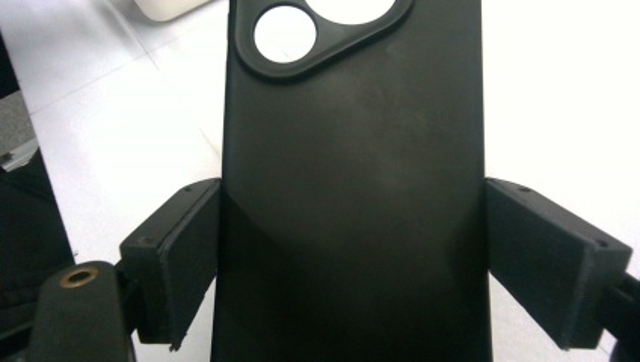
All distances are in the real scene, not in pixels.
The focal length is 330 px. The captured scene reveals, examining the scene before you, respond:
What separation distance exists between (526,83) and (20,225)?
0.379m

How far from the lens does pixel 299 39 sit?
28.0cm

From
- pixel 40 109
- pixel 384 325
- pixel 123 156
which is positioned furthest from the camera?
pixel 40 109

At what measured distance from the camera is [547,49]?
0.799 ft

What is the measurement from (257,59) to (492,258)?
7.8cm

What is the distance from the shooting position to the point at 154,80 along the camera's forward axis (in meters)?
0.275

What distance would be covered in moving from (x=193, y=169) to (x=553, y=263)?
0.210 m

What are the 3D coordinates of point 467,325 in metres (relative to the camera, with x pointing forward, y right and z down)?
(0.077, 0.035, 0.034)

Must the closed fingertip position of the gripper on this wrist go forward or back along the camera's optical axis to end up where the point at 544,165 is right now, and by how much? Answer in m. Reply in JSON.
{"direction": "forward", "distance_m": 0.086}

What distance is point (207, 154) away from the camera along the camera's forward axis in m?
0.232

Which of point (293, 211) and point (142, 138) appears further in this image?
point (142, 138)

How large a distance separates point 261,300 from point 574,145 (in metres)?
0.220

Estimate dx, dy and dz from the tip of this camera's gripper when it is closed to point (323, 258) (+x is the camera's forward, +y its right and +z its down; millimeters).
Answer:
(-36, -8, 10)

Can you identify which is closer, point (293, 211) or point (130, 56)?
point (293, 211)

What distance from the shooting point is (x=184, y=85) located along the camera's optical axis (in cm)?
26.8

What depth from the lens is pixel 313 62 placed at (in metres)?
0.079

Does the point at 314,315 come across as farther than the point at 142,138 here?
No

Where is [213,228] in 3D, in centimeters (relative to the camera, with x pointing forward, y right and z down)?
(7.7, -2.5, 1.1)

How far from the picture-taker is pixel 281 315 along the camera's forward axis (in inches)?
3.00

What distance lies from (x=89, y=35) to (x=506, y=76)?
14.64 inches

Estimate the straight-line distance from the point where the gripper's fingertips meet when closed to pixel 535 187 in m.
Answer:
0.143

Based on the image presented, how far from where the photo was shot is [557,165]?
0.198 metres

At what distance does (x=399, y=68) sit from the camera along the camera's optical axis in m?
0.080

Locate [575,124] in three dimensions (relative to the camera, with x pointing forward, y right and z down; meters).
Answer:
(0.210, 0.166, -0.037)

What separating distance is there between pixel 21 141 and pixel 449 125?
1.623 m

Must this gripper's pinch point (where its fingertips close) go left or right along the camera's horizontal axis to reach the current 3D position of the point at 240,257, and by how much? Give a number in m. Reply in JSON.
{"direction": "left", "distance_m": 0.028}

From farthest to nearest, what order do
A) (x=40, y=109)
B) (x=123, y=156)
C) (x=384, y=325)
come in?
(x=40, y=109)
(x=123, y=156)
(x=384, y=325)
